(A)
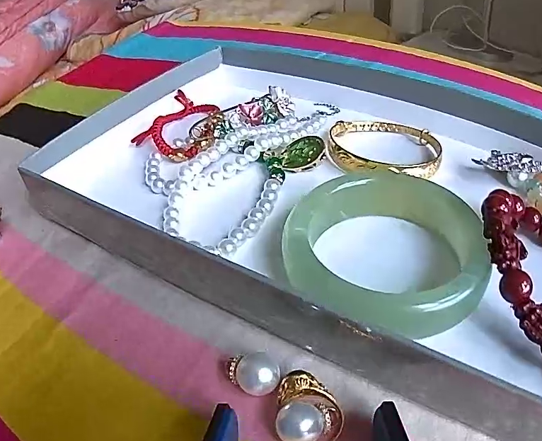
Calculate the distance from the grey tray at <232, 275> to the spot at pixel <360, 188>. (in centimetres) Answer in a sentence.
Taking depth into account, the grey tray at <232, 275> and the spot at pixel <360, 188> are 7.1 cm apart.
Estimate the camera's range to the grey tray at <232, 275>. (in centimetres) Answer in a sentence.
From the look of it, the grey tray at <232, 275> is 13.5 cm from the camera.
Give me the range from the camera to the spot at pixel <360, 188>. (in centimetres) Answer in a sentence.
Seen from the camera, the spot at pixel <360, 188> lies at a depth of 17.8 cm.
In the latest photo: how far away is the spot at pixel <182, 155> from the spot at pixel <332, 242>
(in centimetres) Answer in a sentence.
The straight-line distance between the spot at pixel <332, 242> and the spot at pixel <182, 155> is 10.1 cm.
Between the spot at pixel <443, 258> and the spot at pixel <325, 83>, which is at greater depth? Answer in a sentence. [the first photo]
Of the two, the spot at pixel <443, 258> and the spot at pixel <325, 83>, the farther is the spot at pixel <325, 83>.
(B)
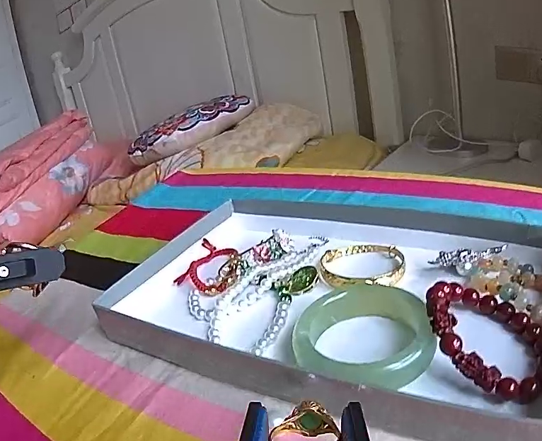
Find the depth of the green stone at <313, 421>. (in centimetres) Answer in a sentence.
The green stone at <313, 421> is at a depth of 12.1 cm.
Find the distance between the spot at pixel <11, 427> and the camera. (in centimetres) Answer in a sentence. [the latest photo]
The distance between the lens and the spot at pixel <11, 427> is 23.1 cm.
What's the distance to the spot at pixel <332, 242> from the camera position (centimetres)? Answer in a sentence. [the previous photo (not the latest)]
The spot at pixel <332, 242> is at a depth of 17.7 cm.
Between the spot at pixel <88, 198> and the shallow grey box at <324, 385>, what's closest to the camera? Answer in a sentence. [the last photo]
Of the shallow grey box at <324, 385> and the spot at pixel <88, 198>, the one nearer the lens is the shallow grey box at <324, 385>.
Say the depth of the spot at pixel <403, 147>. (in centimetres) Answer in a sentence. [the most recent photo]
From the look of it, the spot at pixel <403, 147> is 105.7 cm from the camera.
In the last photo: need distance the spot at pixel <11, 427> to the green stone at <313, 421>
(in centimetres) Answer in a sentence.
Taking depth into account, the spot at pixel <11, 427> and the green stone at <313, 421> are 23.0 cm apart.
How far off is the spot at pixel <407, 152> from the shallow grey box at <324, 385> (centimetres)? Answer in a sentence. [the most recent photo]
Going straight from the shallow grey box at <324, 385> to the spot at pixel <407, 152> covers 91.6 cm.
